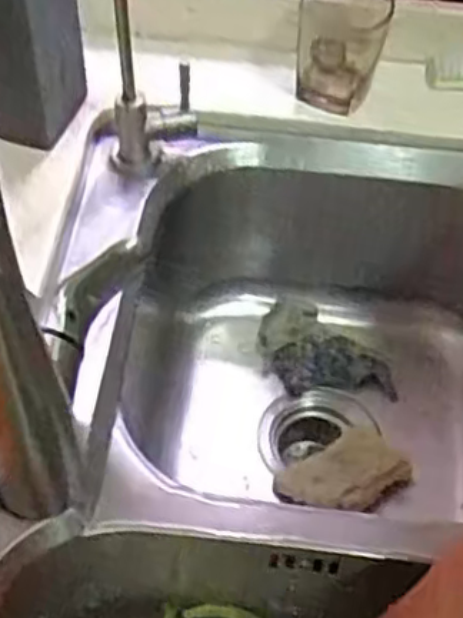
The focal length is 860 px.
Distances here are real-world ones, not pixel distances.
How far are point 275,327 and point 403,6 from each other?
287 millimetres

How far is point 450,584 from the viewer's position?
0.437m

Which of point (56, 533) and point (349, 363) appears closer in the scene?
point (56, 533)

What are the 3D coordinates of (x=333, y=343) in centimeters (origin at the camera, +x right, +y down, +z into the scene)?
(9.2, 3.2, 78.6)

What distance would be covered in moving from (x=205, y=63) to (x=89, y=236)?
0.187 meters

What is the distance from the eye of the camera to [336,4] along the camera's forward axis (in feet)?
2.388

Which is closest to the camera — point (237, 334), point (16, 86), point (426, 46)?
point (16, 86)

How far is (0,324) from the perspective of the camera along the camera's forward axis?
399mm

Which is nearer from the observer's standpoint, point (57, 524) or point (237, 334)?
point (57, 524)

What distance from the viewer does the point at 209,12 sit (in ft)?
2.483

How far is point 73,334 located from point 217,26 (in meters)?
0.356

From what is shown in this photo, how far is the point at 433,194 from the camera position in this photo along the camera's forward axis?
0.737m

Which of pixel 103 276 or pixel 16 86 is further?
pixel 16 86

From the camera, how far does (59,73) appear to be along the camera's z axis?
0.666m

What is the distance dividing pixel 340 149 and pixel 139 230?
17.6 centimetres

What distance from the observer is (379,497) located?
70.9 centimetres

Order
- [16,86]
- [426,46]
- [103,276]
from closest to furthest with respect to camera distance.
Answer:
1. [103,276]
2. [16,86]
3. [426,46]

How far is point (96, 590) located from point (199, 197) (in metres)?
0.344

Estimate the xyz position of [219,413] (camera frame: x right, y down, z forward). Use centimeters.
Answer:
(-1.1, 9.4, 77.1)

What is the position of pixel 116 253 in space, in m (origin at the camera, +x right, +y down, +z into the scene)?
(-0.065, -0.030, 0.497)

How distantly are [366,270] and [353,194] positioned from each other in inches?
3.55

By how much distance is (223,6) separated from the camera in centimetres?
75.5

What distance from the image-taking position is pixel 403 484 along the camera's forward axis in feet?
2.377
